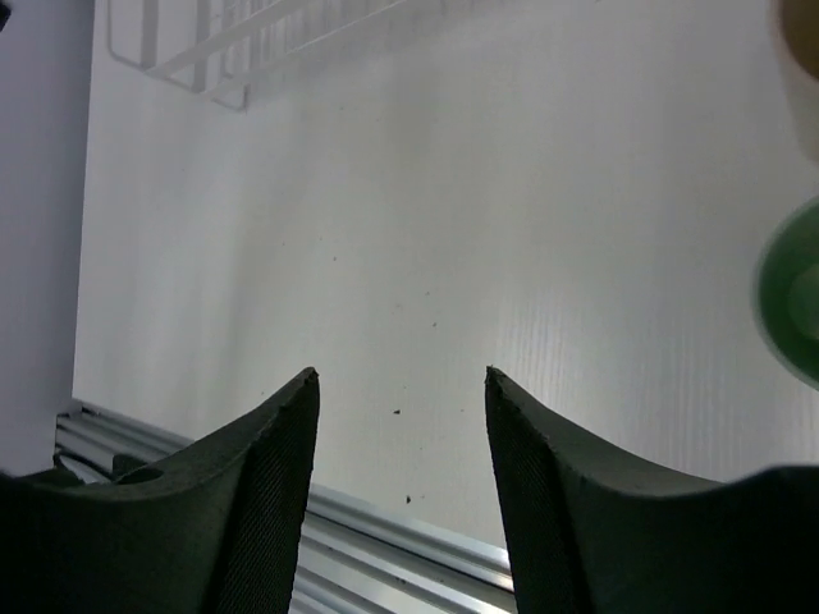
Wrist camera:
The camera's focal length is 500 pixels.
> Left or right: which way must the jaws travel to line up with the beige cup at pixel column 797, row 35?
Right
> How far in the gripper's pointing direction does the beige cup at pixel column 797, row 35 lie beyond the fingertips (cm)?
19.4cm
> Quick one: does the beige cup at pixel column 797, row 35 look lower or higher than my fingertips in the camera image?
Higher
